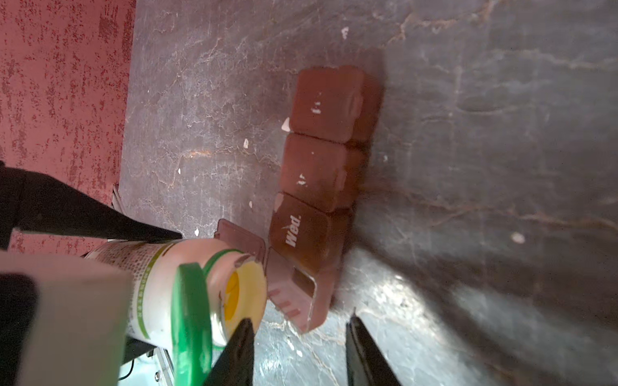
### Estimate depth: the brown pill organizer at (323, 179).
12.0 cm

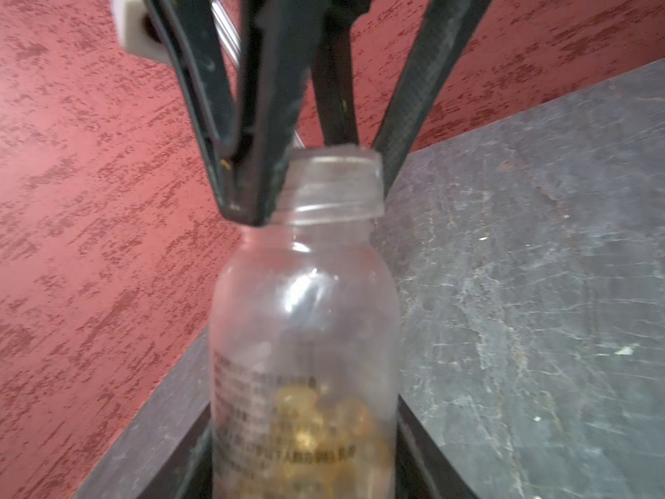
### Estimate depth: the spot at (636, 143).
29.3 cm

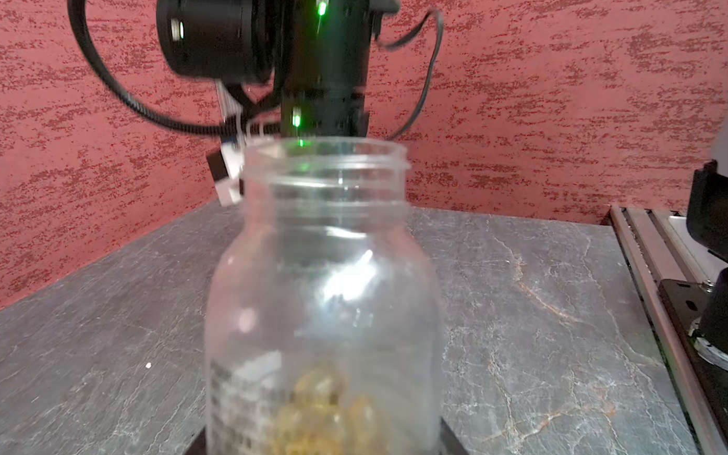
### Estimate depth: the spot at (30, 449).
24.9 cm

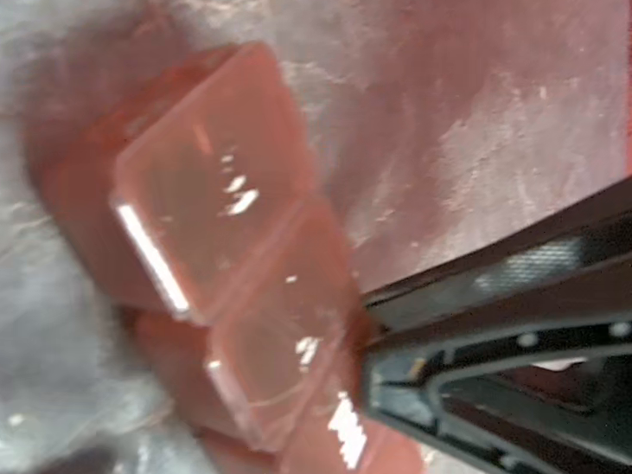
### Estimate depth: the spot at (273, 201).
9.8 cm

